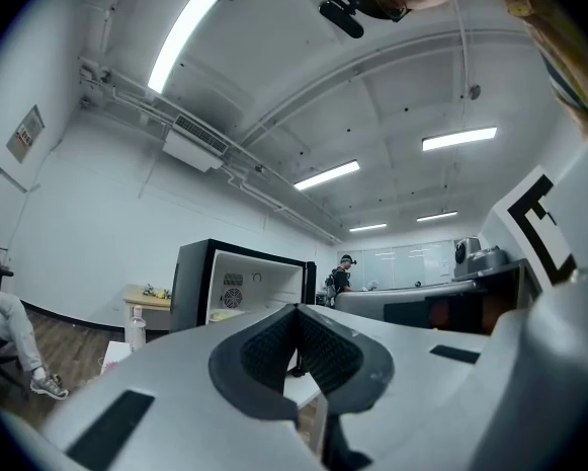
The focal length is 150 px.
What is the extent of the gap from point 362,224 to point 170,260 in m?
5.817

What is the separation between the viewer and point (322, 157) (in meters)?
2.931

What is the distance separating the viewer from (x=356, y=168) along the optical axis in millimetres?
2088

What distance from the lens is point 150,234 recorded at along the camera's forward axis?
68.12 inches

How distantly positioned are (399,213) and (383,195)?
1.457 m

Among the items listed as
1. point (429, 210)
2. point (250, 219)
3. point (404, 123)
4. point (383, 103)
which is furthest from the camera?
point (429, 210)

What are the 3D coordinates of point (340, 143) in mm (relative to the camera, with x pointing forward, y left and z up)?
(2530, -875, 1719)

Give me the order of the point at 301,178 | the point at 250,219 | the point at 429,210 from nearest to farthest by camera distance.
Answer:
the point at 250,219 < the point at 301,178 < the point at 429,210

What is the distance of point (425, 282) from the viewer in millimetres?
3881

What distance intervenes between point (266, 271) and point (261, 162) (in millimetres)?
2073

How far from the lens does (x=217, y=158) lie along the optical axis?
80.47 inches

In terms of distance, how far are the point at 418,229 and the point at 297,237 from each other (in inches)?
165.49

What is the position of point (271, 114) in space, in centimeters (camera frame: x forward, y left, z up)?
(174.8, 30.0, 165.0)

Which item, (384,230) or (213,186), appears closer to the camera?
(213,186)

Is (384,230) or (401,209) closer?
(401,209)

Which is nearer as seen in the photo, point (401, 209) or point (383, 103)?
point (383, 103)

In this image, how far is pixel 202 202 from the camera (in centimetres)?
243.6

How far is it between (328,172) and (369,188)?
7.252 ft

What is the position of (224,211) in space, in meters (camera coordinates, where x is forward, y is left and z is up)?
(2.751, 1.339, 0.464)

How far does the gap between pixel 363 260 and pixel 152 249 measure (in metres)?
5.852

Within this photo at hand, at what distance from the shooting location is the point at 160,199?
187.1 cm

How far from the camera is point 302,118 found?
2.075 metres

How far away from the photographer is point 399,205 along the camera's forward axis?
412.5cm
